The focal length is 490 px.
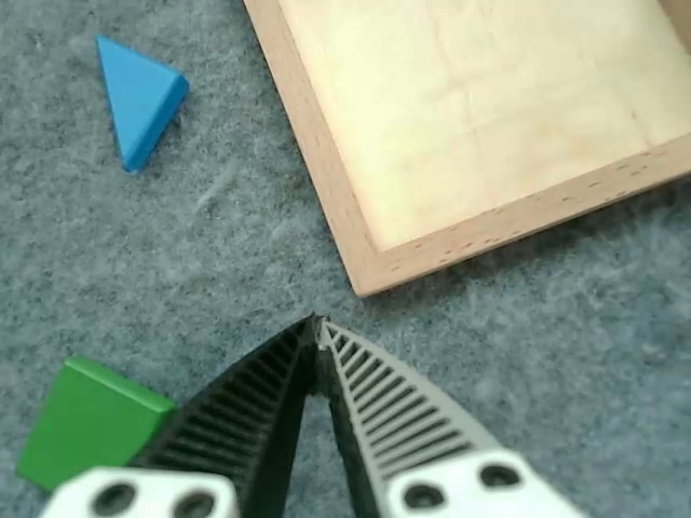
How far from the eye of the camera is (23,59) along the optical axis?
169 mm

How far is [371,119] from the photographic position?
0.474 feet

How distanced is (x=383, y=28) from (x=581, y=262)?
8.9 centimetres

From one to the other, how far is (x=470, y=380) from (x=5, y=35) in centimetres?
19.5

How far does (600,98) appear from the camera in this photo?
135 mm

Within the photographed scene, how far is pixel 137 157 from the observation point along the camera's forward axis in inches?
5.89

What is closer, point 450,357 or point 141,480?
point 141,480

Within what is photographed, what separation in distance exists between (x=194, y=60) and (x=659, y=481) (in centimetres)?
17.8

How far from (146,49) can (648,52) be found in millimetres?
153

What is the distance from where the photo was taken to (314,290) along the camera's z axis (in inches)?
5.55

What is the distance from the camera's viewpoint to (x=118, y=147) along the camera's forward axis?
0.519ft

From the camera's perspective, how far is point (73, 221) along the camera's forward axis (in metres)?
0.156

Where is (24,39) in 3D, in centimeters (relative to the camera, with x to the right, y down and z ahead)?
(-11.3, -7.8, 17.1)

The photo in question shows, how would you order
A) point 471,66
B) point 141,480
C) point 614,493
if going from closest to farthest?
point 141,480
point 614,493
point 471,66

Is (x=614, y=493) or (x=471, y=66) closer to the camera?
(x=614, y=493)

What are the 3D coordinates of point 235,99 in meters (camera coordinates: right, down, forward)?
(-0.034, -0.051, 0.154)

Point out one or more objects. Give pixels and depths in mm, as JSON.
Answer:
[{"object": "tray", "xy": [325, 183], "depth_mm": 141}, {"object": "blue triangle", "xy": [138, 97], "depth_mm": 150}]

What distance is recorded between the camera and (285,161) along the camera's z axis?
0.487 feet
